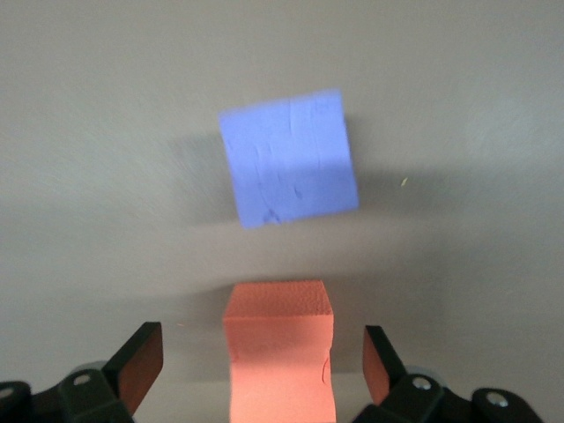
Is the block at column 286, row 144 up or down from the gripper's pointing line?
Up
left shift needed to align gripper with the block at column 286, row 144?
Nope
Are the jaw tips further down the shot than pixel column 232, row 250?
Yep
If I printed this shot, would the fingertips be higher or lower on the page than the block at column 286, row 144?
Lower
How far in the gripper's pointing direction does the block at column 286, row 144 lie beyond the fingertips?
About 7 millimetres
